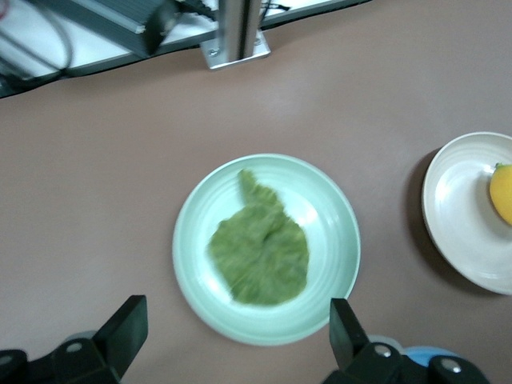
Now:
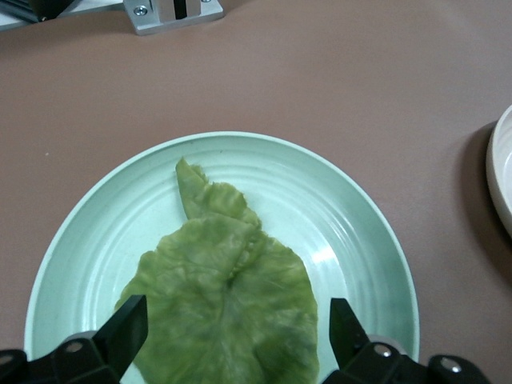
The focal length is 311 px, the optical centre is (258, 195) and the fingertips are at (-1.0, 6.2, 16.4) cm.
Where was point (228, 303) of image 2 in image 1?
[264, 249]
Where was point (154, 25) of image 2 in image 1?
[222, 65]
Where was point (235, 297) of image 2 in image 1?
[268, 246]
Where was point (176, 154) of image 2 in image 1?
[239, 165]
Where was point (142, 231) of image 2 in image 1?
[220, 208]
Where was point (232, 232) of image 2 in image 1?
[268, 213]
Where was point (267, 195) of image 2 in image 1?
[289, 190]
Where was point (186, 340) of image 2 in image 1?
[243, 264]
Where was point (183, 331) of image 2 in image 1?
[242, 260]
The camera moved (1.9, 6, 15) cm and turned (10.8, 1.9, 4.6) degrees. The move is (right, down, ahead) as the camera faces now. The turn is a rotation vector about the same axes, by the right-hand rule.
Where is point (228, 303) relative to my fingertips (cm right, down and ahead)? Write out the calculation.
Same point in image 1: (264, 249)
Lens distortion: small
With the camera's turn undone = (264, 249) rotated by (-10.8, -1.9, -4.6) degrees = (261, 312)
Shift in x = 261 - 228 = 33 px
Pixels from centre = 261 - 258 = 3 px
Depth = (focal length · move right - pixels from centre · move ahead) / shift = (311 · 1.9 - 3 · 15) / 33 = (590.9 - 45) / 33 = 545.9 / 33 = 16.5 cm
Right of the camera = (x - centre x) · depth / focal length = (228 - 258) · 16.5 / 311 = -1.6 cm
Down from the camera = (y - centre y) · depth / focal length = (303 - 195) · 16.5 / 311 = 5.7 cm
Offset = (right, down, depth) - fingertips = (-1.6, 5.7, 16.5) - (-1.0, 6.2, 16.4) = (-0.6, -0.5, 0.1) cm
Would the fingertips close on that exact spot? yes
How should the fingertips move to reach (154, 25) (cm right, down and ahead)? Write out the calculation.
Same point in image 1: (222, 65)
Lens distortion: small
With the camera's turn undone = (222, 65) rotated by (-10.8, -1.9, -4.6) degrees = (206, 133)
Shift in y = 133 - 25 = 108 px
Pixels from centre = 133 - 195 = -62 px
Depth = (focal length · move down - pixels from centre · move ahead) / shift = (311 · 6 - (-62) · 15) / 108 = (1866 - (-930)) / 108 = 2796 / 108 = 25.9 cm
Right of the camera ≈ -8.8 cm
Down from the camera ≈ -14.3 cm
Offset = (right, down, depth) - fingertips = (-8.8, -14.3, 25.9) - (-1.0, 6.2, 16.4) = (-7.8, -20.5, 9.5) cm
Would the fingertips close on that exact spot? no
